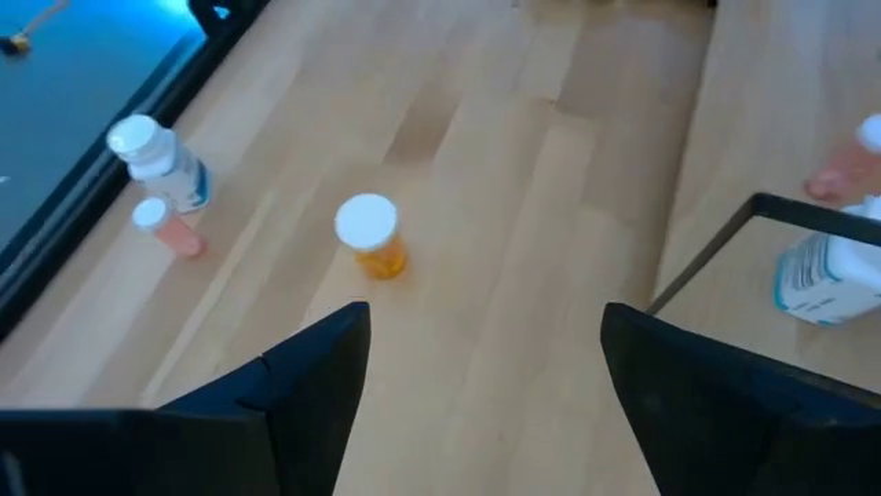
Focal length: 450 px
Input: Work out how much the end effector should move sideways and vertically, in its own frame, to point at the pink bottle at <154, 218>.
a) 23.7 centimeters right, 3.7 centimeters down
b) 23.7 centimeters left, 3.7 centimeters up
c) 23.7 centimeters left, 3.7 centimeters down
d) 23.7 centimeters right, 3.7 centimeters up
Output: c) 23.7 centimeters left, 3.7 centimeters down
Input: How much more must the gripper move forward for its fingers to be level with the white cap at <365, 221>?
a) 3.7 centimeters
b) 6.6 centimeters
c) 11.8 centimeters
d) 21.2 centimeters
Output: d) 21.2 centimeters
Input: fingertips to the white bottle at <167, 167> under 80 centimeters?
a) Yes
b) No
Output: a) Yes
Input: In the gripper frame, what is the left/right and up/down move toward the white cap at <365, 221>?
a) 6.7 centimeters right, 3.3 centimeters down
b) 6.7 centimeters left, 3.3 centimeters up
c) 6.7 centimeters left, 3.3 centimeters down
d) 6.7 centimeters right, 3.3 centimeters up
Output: c) 6.7 centimeters left, 3.3 centimeters down
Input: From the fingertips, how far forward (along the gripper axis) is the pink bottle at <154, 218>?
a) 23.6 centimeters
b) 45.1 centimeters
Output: a) 23.6 centimeters
